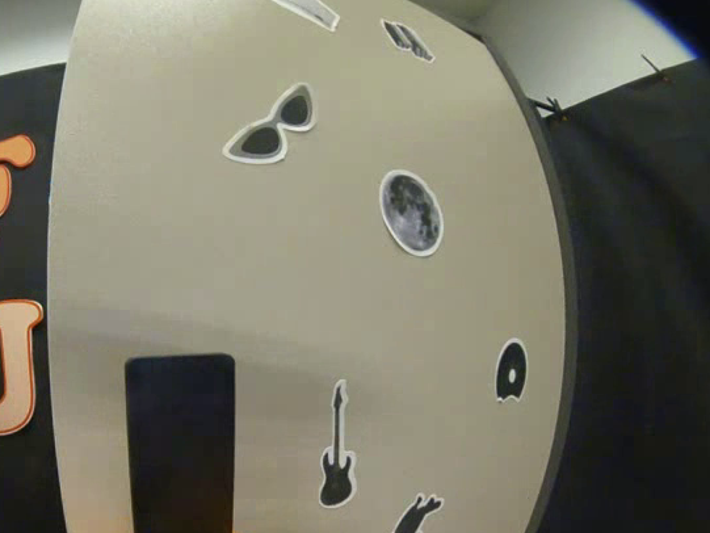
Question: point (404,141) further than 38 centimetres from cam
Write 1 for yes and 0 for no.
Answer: 0

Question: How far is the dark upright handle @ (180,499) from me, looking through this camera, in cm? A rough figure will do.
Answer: ~11 centimetres

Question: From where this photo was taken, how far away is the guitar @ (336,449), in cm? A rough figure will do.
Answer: ~18 centimetres

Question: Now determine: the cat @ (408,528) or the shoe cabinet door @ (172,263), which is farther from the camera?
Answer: The cat

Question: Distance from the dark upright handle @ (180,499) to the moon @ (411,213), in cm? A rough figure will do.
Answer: ~18 centimetres

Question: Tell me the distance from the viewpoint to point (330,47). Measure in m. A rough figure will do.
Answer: ~0.21 metres

